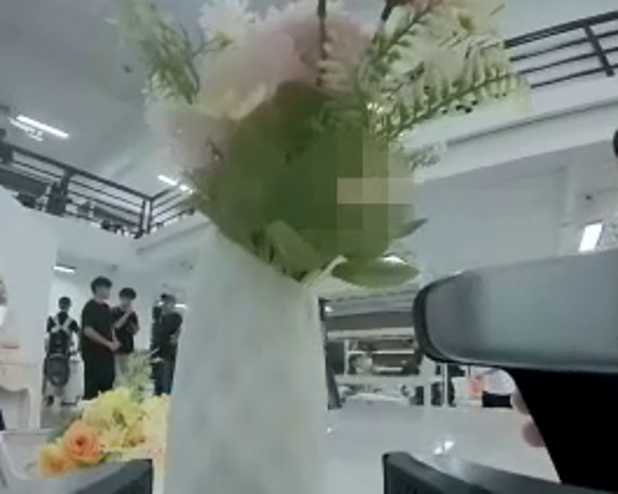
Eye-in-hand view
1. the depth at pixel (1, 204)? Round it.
8 ft.
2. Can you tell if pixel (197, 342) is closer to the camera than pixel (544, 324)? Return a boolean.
False
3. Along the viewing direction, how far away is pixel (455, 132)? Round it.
9 ft.
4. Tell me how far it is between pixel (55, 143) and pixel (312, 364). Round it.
25 ft.
